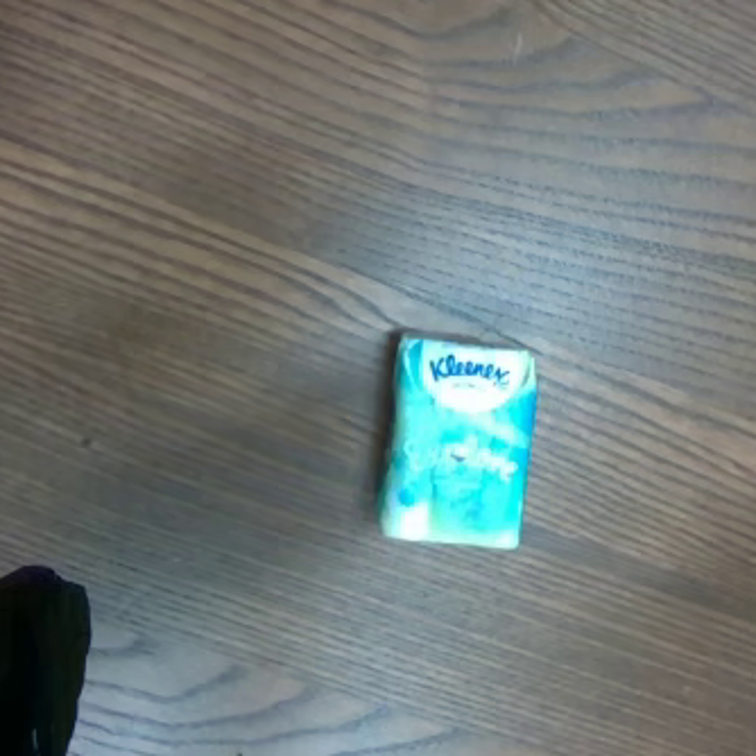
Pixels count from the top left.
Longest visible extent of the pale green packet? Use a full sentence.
The overall length of the pale green packet works out to 0.072m.
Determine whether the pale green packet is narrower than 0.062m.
Yes
